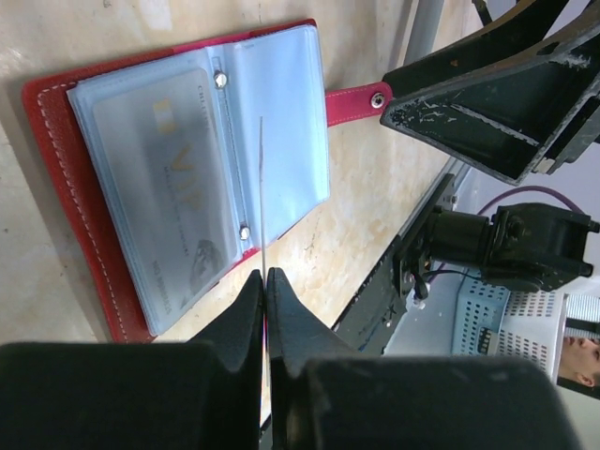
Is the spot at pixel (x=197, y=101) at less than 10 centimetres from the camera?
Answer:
no
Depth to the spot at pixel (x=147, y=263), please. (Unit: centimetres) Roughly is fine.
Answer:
14 centimetres
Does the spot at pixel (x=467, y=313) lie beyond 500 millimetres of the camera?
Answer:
yes
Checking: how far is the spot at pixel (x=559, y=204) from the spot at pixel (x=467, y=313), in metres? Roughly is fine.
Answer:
0.26 metres
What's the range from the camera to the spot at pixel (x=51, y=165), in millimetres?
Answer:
109 millimetres
